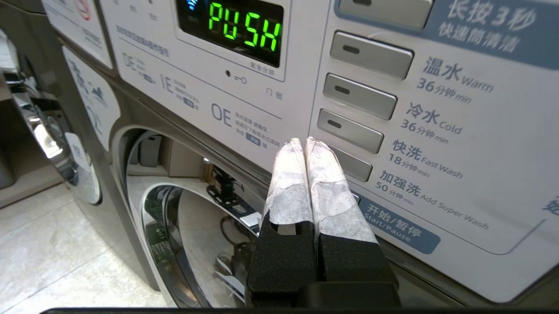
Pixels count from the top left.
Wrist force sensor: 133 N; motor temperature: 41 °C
Less than 300 millimeters between the lens and the panel display near <242, 25>?
Answer:
yep
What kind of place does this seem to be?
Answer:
A laundry area with washing machines
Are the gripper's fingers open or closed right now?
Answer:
The gripper is closed, with its two fingers together.
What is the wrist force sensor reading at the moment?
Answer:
The wrist force sensor reads 133 N.
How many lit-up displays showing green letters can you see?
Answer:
There is one display with green letters.
